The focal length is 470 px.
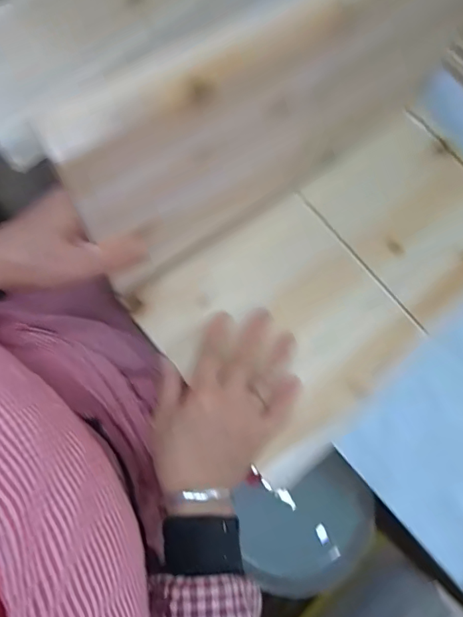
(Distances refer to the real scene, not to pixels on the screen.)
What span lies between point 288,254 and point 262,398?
14.2 centimetres

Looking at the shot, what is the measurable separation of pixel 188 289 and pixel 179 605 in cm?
26.4

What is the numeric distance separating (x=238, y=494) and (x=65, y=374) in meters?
0.405

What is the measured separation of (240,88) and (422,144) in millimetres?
264

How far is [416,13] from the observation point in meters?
0.352

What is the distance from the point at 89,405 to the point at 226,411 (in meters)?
0.179

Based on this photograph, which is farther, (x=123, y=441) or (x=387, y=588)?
(x=387, y=588)

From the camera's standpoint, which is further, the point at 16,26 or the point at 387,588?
the point at 387,588

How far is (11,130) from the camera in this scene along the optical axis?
49.3 cm

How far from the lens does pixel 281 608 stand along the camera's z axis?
0.837 m

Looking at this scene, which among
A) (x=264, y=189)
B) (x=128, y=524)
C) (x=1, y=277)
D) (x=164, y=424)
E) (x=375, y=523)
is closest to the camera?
(x=128, y=524)

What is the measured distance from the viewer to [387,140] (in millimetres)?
483

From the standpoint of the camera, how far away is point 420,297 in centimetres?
46.0

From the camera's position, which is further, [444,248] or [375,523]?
[375,523]

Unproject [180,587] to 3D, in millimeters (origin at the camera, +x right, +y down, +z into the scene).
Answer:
(-35, 193, 312)

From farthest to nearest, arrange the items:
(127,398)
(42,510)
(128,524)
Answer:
(127,398), (128,524), (42,510)

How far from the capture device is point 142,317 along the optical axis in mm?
442

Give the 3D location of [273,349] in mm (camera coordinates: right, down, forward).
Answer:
(37, 37, 428)

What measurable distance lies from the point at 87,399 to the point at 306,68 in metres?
0.363

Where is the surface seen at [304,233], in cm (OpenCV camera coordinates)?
(6.8, -7.0, 46.1)

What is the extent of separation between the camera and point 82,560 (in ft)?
0.694

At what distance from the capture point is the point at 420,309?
45.9 cm

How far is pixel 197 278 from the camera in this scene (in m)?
0.457
